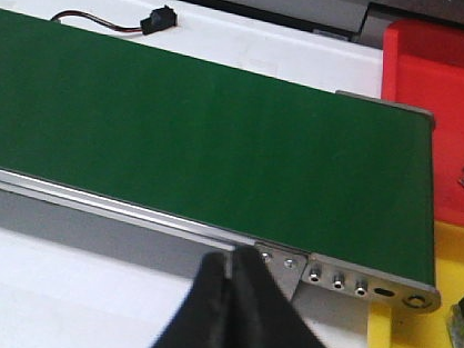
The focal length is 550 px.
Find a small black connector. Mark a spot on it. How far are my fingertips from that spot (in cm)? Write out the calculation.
Where the fingertips would meet: pixel (240, 294), depth ≈ 11.7 cm
Small black connector: pixel (161, 18), depth ≈ 56.3 cm
Ahead = object depth - fingertip depth = 56.3 - 11.7 = 44.6 cm
Right of the fingertips ≈ -7.0 cm
Down from the fingertips ≈ -16.1 cm
Total distance = √(ahead² + right² + down²) = √(44.6² + (-7.0)² + (-16.1)²) = 47.9 cm
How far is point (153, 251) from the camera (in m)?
0.397
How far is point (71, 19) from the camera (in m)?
0.558
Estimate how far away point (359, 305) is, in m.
0.388
